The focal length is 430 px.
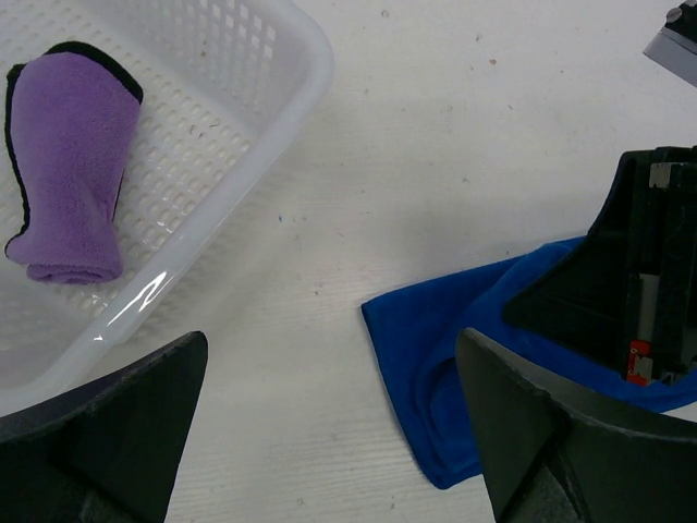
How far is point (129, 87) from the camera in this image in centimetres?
28.0

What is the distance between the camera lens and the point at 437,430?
0.976ft

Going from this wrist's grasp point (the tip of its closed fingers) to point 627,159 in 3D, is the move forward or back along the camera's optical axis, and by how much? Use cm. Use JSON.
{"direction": "forward", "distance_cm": 2.7}

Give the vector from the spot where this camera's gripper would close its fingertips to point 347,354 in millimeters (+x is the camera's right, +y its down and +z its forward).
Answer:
(3, 41, 161)

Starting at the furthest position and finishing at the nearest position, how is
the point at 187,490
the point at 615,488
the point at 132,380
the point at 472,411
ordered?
the point at 187,490, the point at 472,411, the point at 132,380, the point at 615,488

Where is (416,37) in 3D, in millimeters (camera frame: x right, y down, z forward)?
(54, -203, 377)

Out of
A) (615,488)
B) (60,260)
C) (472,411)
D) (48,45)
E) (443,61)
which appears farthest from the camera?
(443,61)

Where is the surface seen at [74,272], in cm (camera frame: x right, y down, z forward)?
(-16.5, 0.5, 24.7)

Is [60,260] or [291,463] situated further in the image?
[291,463]

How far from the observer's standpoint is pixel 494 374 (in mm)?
111

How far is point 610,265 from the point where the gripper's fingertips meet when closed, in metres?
0.141

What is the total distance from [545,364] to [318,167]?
23.3cm

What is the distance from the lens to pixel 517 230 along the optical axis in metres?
0.356

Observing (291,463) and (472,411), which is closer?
(472,411)

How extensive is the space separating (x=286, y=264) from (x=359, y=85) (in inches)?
6.51

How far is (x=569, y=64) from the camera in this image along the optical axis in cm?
40.3

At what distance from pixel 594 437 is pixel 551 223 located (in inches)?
13.00

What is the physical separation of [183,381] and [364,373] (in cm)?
19.8

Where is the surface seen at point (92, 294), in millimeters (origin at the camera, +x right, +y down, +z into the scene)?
(-176, 20, 281)

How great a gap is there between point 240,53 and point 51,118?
0.120m

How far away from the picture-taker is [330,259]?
1.053ft

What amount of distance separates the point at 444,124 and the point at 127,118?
0.800 feet

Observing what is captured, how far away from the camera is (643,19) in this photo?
0.433 metres

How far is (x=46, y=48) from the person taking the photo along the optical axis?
1.005 ft

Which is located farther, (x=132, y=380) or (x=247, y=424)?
(x=247, y=424)

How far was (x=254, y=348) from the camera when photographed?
0.978 feet

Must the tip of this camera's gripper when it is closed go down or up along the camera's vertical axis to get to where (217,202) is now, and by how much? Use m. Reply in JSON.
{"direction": "up", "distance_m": 0.055}
